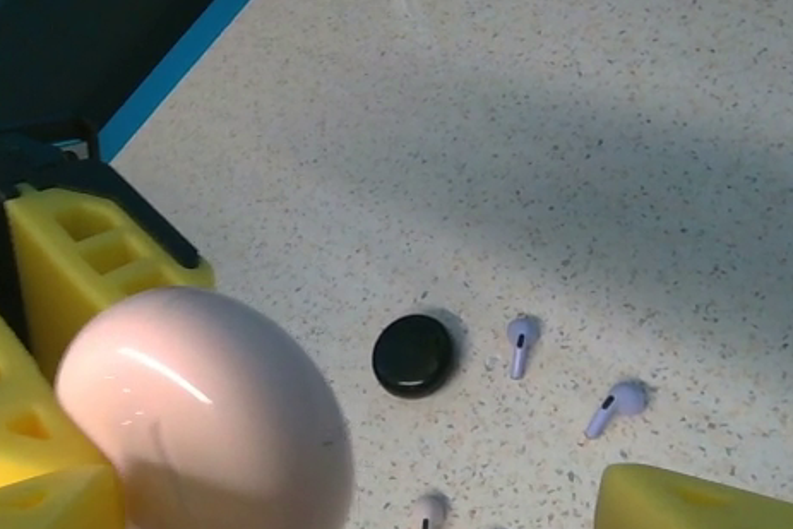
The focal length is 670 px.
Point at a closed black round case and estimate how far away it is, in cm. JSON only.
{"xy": [411, 355], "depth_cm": 37.4}
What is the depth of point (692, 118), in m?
0.39
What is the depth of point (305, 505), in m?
0.09
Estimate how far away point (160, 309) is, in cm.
8.9
